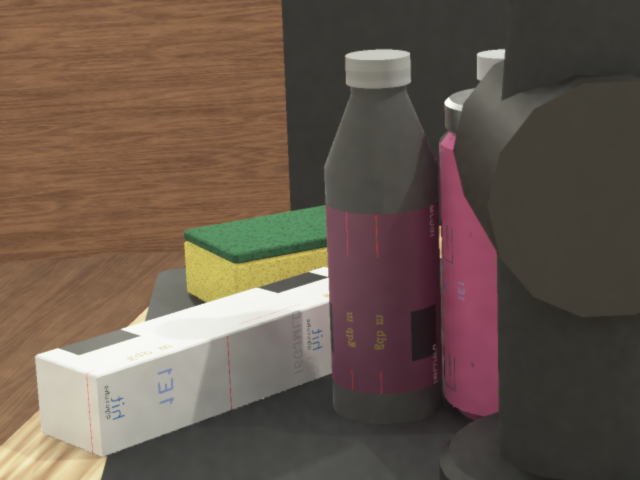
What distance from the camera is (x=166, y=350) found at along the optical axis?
2.738 feet

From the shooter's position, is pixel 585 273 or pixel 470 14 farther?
pixel 470 14

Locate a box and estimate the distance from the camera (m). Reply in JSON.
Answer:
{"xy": [186, 365], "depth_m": 0.840}

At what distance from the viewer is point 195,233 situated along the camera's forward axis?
1042mm

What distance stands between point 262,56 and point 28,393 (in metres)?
1.219

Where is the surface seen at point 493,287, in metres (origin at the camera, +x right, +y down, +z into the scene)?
(0.079, 0.022, 0.810)

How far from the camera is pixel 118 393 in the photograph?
81.3 cm

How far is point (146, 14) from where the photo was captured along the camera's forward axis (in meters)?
4.233

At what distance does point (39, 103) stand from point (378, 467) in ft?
11.667

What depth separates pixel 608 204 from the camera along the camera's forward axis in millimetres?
635

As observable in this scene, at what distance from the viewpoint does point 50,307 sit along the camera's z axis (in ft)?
13.011

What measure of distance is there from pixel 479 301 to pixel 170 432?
0.159m

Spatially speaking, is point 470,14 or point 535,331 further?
point 470,14

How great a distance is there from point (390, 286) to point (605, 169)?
209 millimetres

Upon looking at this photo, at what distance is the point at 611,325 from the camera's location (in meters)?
0.662

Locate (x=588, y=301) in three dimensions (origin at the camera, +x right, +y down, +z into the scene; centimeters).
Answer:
(9.7, 2.2, 64.4)

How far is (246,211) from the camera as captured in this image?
438.9 cm

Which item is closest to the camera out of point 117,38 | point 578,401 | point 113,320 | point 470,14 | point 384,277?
point 578,401
